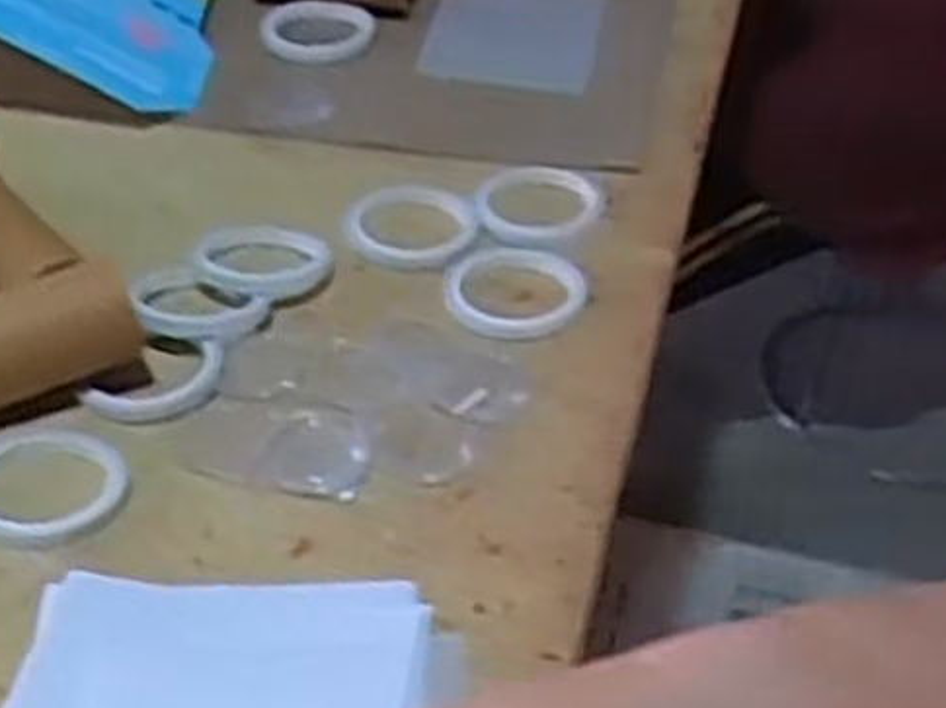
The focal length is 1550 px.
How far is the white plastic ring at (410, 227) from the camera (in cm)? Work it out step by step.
Edge pixels: (343, 227), (478, 227)
Real size ≈ 4.8 cm
Size in the image = 478 - 343 = 135 px
Distance from the camera = focal length · real size / size in the image = 1550 · 4.8 / 135 = 55.1 cm
